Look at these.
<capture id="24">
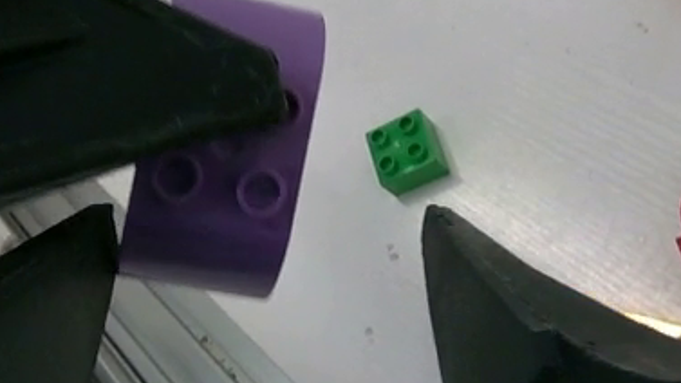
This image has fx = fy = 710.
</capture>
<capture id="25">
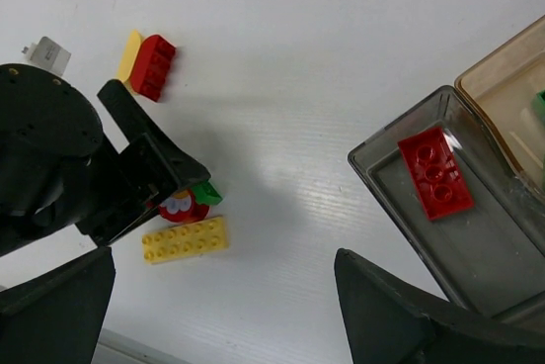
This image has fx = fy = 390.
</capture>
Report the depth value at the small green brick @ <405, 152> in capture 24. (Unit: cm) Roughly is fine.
About 35 cm.
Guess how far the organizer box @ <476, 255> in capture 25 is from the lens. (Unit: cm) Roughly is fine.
That's 29 cm.
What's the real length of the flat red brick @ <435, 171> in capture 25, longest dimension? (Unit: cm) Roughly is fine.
6 cm, roughly.
